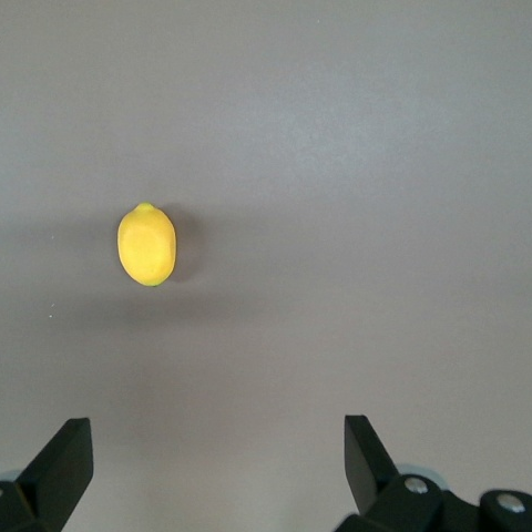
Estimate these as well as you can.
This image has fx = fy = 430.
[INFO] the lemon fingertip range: 31 centimeters
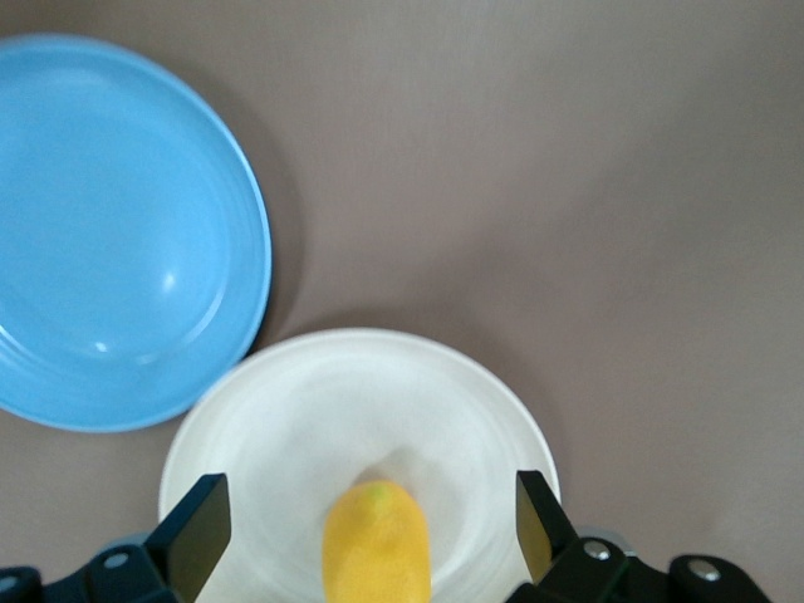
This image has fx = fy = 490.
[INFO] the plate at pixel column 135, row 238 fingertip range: 19 centimeters
